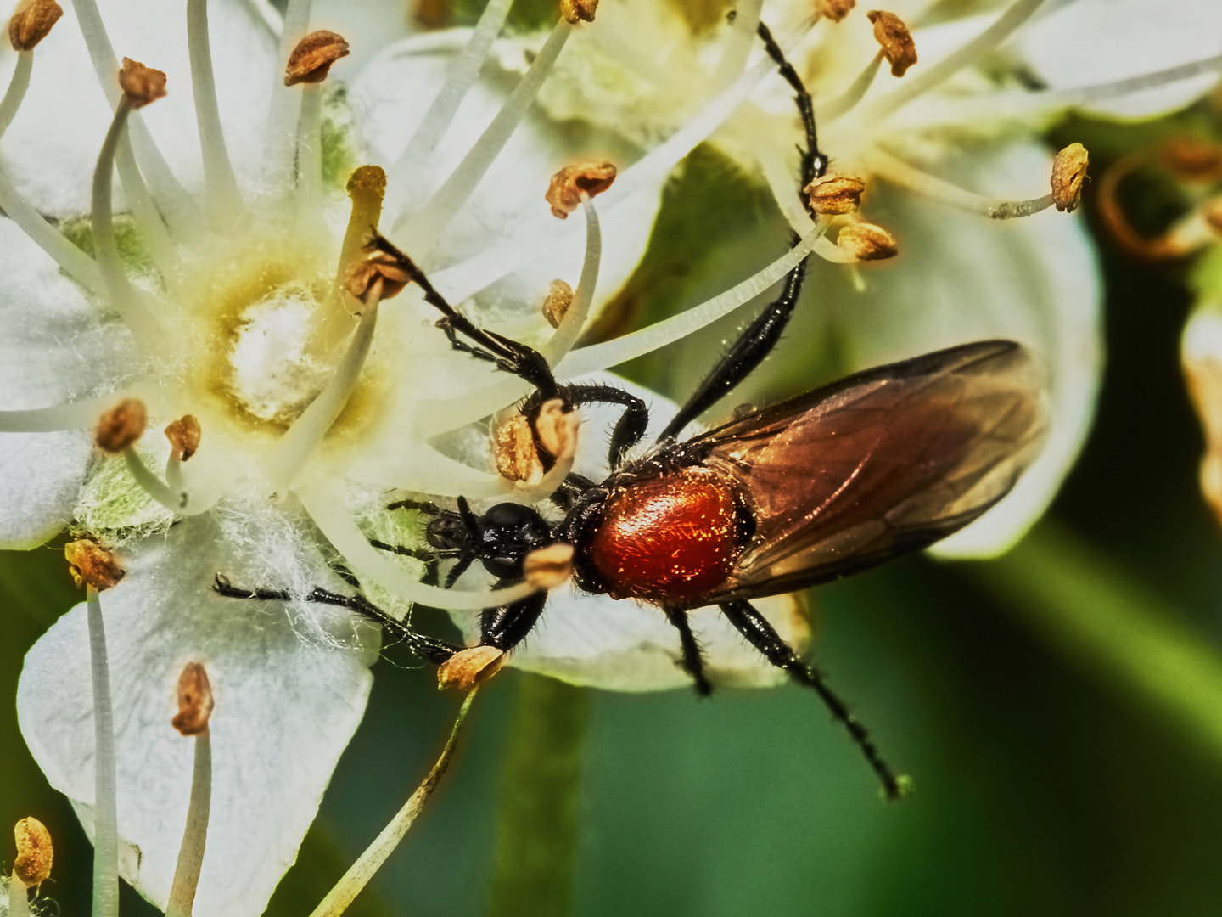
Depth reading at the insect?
4.4 cm
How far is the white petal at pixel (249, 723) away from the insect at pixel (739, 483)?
0.7 cm
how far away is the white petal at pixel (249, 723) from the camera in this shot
4.1 cm
